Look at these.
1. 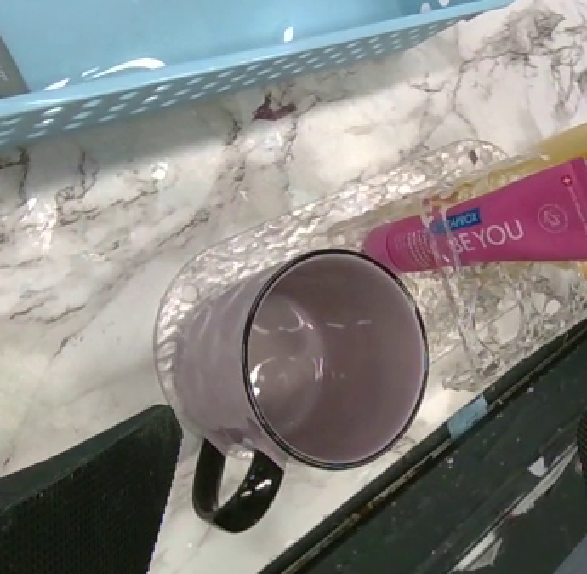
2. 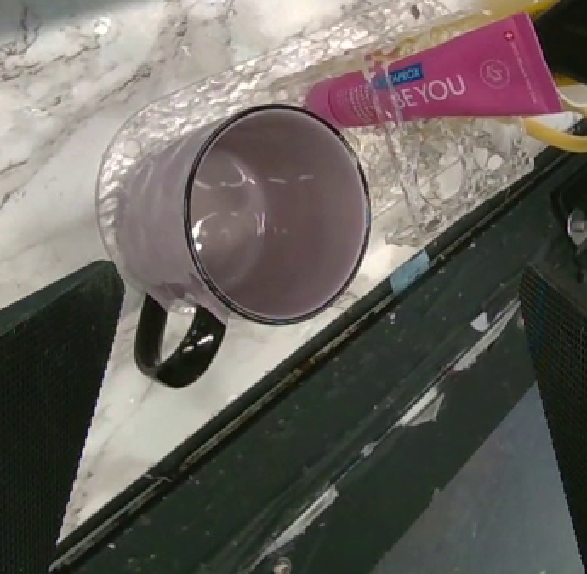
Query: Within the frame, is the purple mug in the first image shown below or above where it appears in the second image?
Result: below
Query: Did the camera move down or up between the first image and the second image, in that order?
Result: down
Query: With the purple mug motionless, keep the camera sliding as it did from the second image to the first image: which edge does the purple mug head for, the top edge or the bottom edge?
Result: the bottom edge
